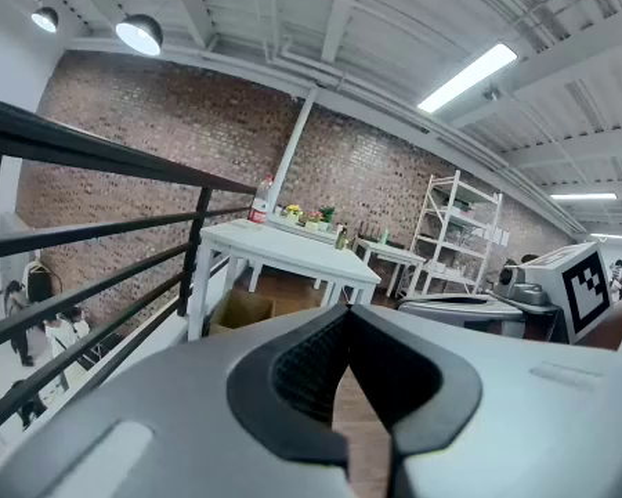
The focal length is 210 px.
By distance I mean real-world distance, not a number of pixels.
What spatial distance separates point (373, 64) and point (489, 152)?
2.148 metres

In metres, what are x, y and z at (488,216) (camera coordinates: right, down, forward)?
(3.199, -0.468, 2.941)

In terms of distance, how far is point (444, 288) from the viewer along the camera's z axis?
3.079 meters

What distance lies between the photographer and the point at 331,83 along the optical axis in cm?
204.7

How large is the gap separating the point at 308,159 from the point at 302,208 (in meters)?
0.644

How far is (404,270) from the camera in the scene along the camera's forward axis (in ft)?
9.488

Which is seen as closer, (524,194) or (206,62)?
(206,62)

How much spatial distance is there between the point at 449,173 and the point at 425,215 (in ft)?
2.758

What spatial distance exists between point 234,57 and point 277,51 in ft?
2.902

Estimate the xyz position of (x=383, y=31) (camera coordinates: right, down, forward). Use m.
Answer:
(0.656, -2.164, 1.304)

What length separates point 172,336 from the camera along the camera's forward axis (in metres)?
1.028

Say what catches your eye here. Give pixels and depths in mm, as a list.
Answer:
- cardboard box (245, 310): 1414 mm

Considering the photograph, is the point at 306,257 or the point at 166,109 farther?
the point at 166,109

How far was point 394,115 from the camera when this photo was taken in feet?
7.996

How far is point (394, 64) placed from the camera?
173.3 centimetres

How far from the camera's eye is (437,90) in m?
1.322

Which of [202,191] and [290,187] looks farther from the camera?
[290,187]

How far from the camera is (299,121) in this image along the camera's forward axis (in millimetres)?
2286
